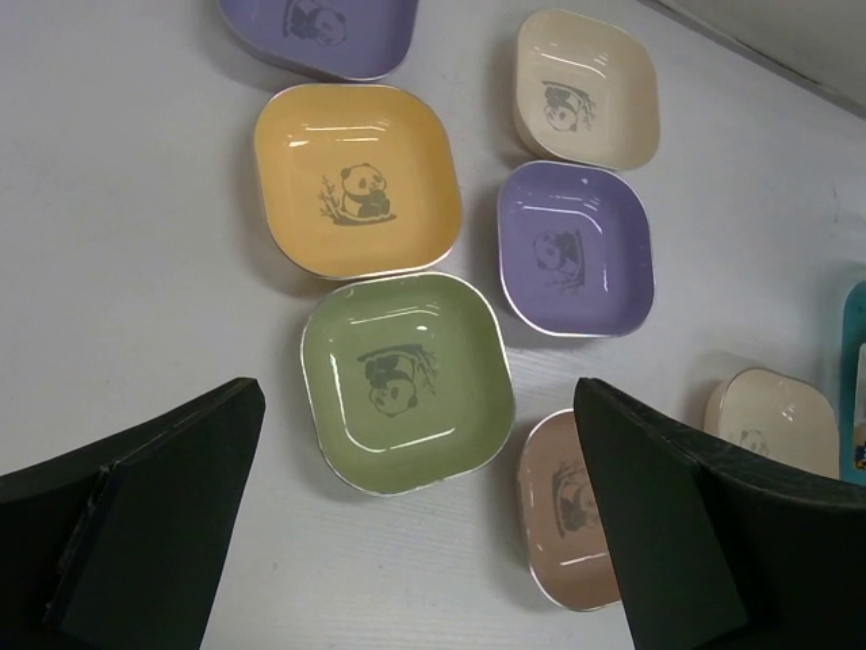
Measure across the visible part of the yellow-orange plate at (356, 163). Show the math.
Actual span ≈ 14.2 cm
Edge pixels: (263, 193), (453, 162)
Span in the image = √((453 − 263)² + (193 − 162)²) = 193 px
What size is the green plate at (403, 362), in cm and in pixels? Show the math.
Actual span ≈ 14.6 cm
Edge pixels: (387, 280), (430, 484)
Span in the image = √((430 − 387)² + (484 − 280)²) = 208 px
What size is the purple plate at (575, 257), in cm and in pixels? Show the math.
Actual span ≈ 14.2 cm
Edge pixels: (572, 165), (580, 336)
Span in the image = √((580 − 572)² + (336 − 165)²) = 171 px
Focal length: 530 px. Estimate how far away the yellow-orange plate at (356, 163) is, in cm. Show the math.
Distance from the camera = focal length × actual span / span in the image = 530 × 14.2 / 193 = 39.0 cm
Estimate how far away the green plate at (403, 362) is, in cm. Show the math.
Distance from the camera = focal length × actual span / span in the image = 530 × 14.6 / 208 = 37.2 cm
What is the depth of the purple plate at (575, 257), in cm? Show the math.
Distance from the camera = focal length × actual span / span in the image = 530 × 14.2 / 171 = 44.0 cm
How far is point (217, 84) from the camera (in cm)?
38.1
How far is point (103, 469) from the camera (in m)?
0.082
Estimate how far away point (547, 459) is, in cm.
41.6
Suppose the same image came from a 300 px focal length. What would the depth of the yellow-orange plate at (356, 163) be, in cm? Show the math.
Distance from the camera = focal length × actual span / span in the image = 300 × 14.2 / 193 = 22.1 cm
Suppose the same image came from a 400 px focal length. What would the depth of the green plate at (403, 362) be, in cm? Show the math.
Distance from the camera = focal length × actual span / span in the image = 400 × 14.6 / 208 = 28.1 cm
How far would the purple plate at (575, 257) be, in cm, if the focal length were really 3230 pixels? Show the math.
Distance from the camera = focal length × actual span / span in the image = 3230 × 14.2 / 171 = 268.2 cm
